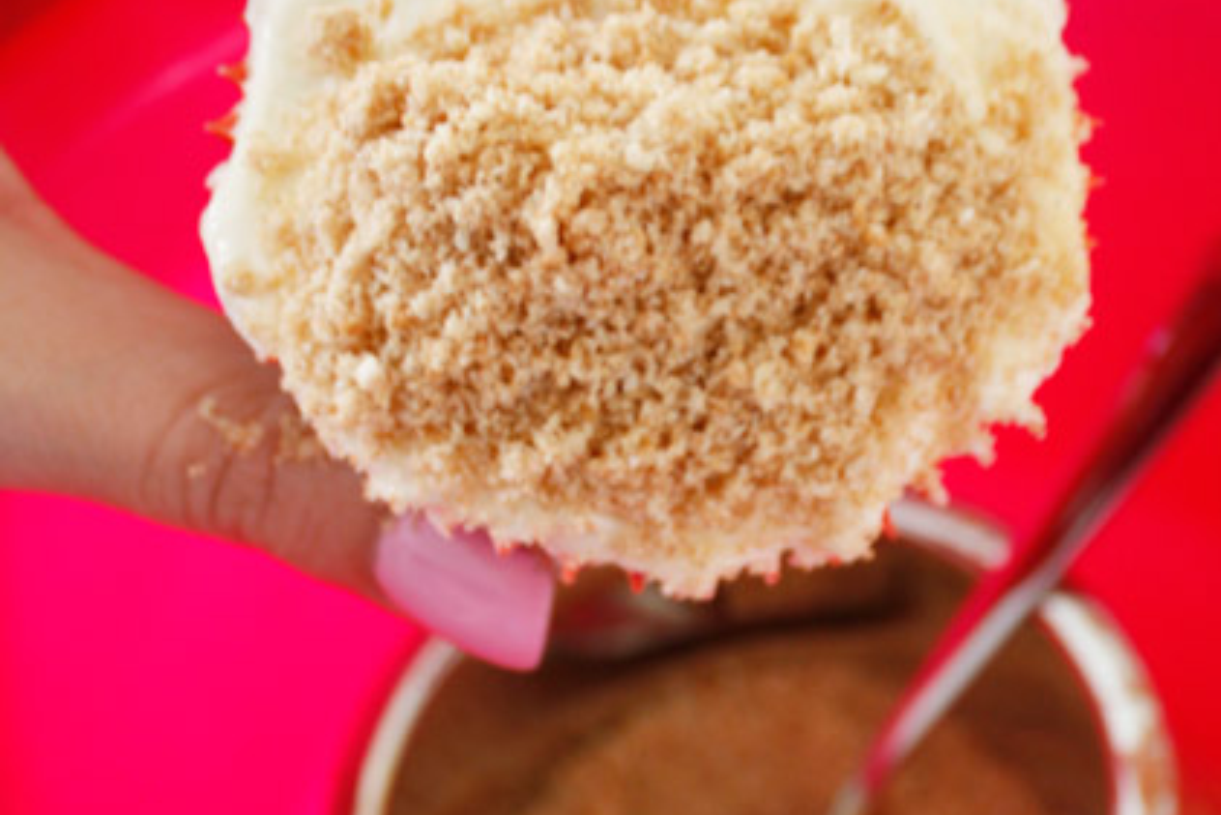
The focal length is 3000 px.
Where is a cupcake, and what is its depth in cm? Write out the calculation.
Position in the image: (656, 175)
Edges: (221, 166), (1083, 184)
Size in the image = √((1083 − 221)² + (184 − 166)²) = 862 px
Actual size ≈ 6.9 cm
Distance from the camera = focal length × actual size / size in the image = 3000 × 6.9 / 862 = 24.0 cm
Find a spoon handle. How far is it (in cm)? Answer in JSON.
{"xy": [1071, 511], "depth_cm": 30.4}
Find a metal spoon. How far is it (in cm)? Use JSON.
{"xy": [949, 668], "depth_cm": 30.7}
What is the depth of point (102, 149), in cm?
30.7
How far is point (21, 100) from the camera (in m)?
0.31
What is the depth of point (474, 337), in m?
0.23
